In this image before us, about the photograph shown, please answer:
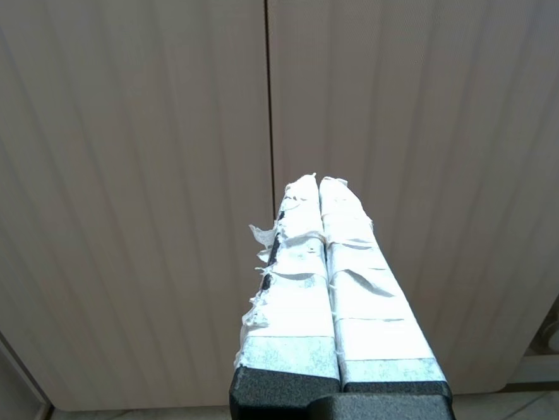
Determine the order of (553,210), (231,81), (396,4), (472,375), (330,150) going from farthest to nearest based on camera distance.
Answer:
1. (472,375)
2. (553,210)
3. (330,150)
4. (231,81)
5. (396,4)

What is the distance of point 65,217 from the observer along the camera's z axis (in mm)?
486

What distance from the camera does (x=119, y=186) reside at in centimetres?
46.2

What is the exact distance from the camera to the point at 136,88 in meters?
0.394

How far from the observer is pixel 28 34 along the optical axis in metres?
0.363

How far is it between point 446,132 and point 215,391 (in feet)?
1.921

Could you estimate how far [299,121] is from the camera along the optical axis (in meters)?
0.421

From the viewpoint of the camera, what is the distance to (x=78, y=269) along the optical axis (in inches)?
21.22

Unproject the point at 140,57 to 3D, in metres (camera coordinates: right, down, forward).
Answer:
(-0.126, -0.138, 0.377)

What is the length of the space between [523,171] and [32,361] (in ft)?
2.534

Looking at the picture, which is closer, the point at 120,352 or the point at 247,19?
the point at 247,19

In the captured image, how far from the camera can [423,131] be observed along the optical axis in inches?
17.09

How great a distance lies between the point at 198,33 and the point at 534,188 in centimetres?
41.1

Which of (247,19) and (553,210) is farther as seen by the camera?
(553,210)

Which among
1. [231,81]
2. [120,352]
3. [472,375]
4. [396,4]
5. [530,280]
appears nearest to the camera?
[396,4]

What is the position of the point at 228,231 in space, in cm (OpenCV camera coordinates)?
(-6.2, 2.6, 50.6)

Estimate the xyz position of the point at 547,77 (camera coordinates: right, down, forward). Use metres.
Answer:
(0.263, -0.130, 0.402)

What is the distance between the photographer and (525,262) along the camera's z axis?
559mm

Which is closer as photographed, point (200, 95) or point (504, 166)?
point (200, 95)

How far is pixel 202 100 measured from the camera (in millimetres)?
404

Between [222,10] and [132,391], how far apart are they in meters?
0.661

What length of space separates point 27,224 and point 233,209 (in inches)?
9.73

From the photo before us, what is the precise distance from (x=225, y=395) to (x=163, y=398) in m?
0.114
